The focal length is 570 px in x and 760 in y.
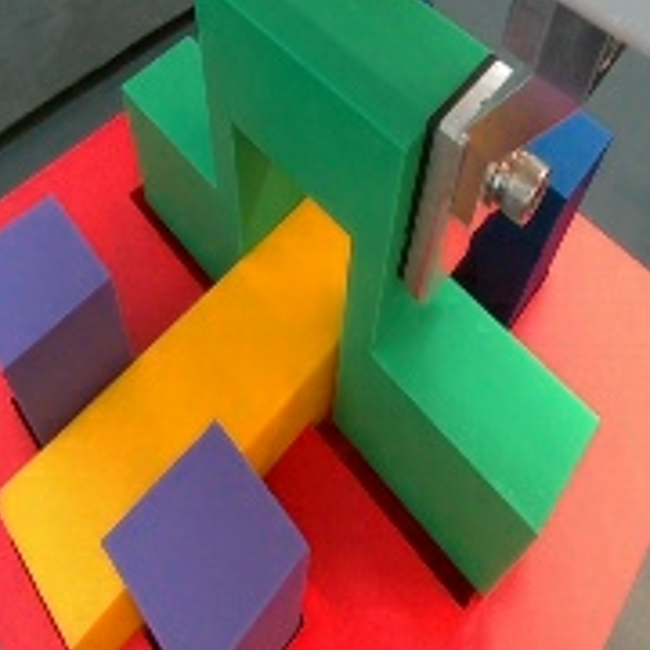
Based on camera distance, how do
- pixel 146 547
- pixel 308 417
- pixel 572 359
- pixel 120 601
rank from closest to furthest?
1. pixel 146 547
2. pixel 120 601
3. pixel 308 417
4. pixel 572 359

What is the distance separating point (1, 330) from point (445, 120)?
0.11 meters

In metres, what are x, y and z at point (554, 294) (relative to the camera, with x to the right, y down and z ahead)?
(0.087, -0.009, 0.220)

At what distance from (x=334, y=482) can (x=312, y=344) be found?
0.04 meters

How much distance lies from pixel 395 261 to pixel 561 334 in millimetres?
106

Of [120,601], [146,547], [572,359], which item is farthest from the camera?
[572,359]

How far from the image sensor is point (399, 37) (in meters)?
0.12

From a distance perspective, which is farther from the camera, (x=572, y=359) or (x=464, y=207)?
(x=572, y=359)

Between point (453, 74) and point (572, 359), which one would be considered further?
point (572, 359)

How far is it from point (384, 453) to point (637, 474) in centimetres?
8.5

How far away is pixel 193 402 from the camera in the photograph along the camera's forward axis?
0.513ft

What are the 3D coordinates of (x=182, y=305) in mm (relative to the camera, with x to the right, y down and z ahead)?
(-52, -5, 203)

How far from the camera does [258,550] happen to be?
4.57 inches

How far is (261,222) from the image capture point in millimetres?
182

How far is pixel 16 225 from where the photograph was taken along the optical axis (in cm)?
14.4

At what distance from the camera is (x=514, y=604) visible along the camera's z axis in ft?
0.56

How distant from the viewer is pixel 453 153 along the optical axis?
0.11 metres

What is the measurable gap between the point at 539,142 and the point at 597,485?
0.09m

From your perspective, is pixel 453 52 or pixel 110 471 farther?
pixel 110 471

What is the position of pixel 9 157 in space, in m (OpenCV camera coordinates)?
(-0.175, -0.070, 0.298)

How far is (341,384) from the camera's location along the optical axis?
175 millimetres

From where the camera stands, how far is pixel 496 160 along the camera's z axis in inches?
4.21
